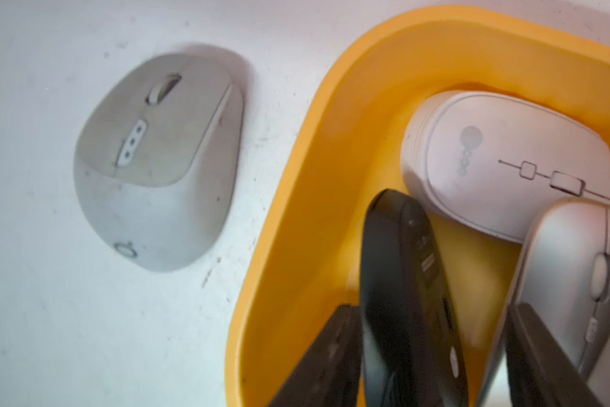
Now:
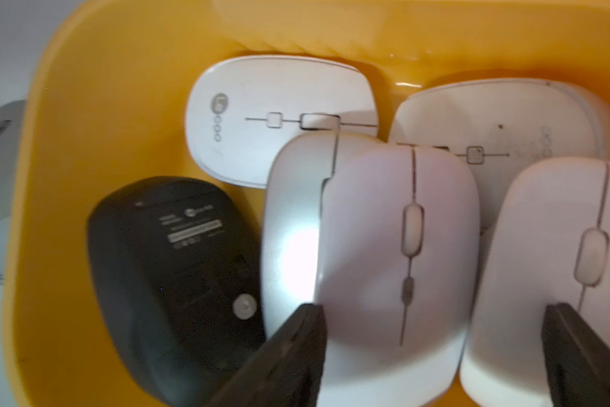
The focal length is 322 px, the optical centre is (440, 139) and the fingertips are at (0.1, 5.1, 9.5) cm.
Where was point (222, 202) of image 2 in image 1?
[431, 234]
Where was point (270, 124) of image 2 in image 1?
[523, 173]
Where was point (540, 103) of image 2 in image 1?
out of view
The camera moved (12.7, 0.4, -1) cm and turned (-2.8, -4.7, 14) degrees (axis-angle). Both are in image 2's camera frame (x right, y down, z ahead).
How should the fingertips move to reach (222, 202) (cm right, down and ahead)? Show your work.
Same point in image 1: (431, 234)
Lens distortion: small
Corrected for the turn = (431, 234) rotated by (2.8, 4.7, -14) degrees = (478, 214)
Disparity in x = 478 − 222 = 256 px
Pixels from centre = 478 − 440 = 38 px
Depth = (focal length × move right − pixels from centre × move ahead) / disparity = (322 × 12.7 − 38 × (-1)) / 256 = (4089.4 − (-38)) / 256 = 4127.4 / 256 = 16.1 cm
Right of the camera ≈ -10.9 cm
Down from the camera ≈ 2.9 cm
From the fingertips = (right, down, depth) − fingertips = (-10.9, 2.9, 16.1) − (0.1, 5.1, 9.5) = (-11.0, -2.2, 6.6) cm
Between the fingers? no
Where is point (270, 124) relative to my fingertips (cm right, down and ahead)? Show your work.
Same point in image 1: (523, 173)
Lens distortion: small
Corrected for the turn = (523, 173) rotated by (2.8, 4.7, -14) degrees = (555, 133)
Disparity in x = 555 − 270 = 285 px
Pixels from centre = 555 − 440 = 115 px
Depth = (focal length × move right − pixels from centre × move ahead) / disparity = (322 × 12.7 − 115 × (-1)) / 285 = (4089.4 − (-115)) / 285 = 4204.4 / 285 = 14.8 cm
Right of the camera = (x − centre x) × depth / focal length = (270 − 440) × 14.8 / 322 = -7.8 cm
Down from the camera = (y − centre y) × depth / focal length = (124 − 139) × 14.8 / 322 = -0.7 cm
From the fingertips = (right, down, depth) − fingertips = (-7.8, -0.7, 14.8) − (0.1, 5.1, 9.5) = (-7.9, -5.8, 5.3) cm
Between the fingers? no
